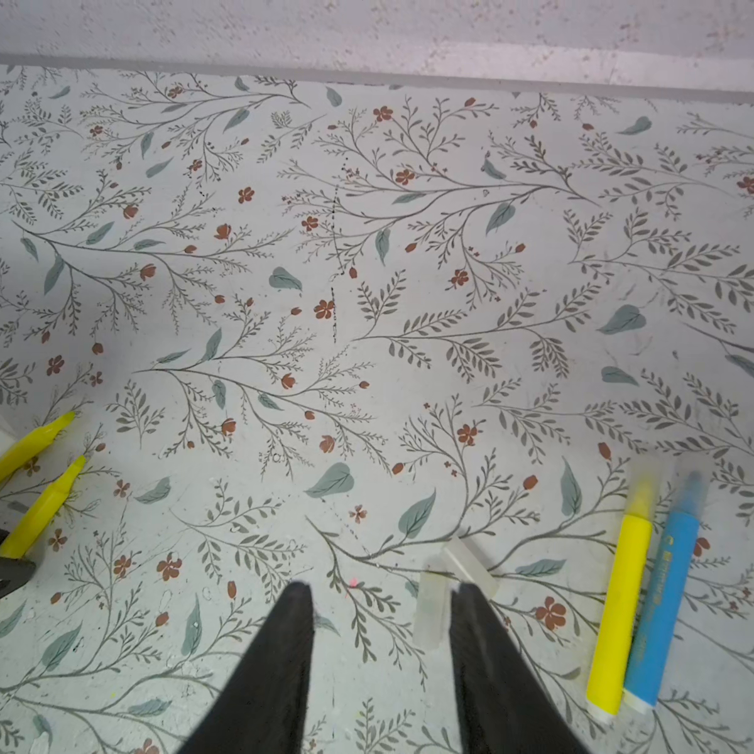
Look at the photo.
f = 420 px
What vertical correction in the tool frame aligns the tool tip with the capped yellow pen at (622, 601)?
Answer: 122 mm down
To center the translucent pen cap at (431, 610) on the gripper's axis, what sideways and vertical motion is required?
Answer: 29 mm to the right, 142 mm down
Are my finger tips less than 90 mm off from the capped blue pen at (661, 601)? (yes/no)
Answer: no
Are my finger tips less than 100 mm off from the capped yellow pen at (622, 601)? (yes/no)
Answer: no
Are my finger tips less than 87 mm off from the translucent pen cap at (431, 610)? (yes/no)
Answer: no
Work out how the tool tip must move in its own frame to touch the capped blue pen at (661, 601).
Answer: 151 mm to the right, 120 mm down, 91 mm forward
